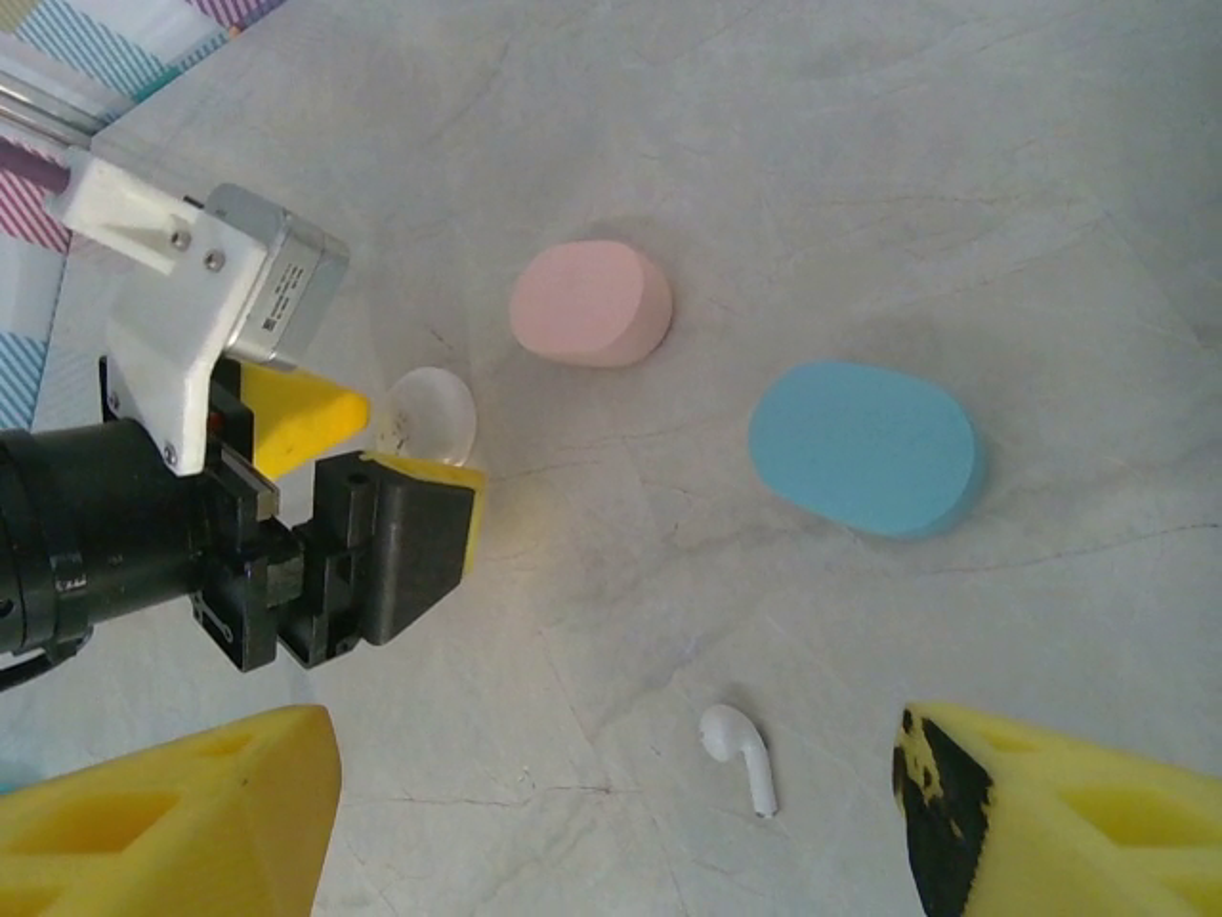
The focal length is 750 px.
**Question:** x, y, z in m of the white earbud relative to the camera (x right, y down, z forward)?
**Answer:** (0.037, 0.078, 0.216)

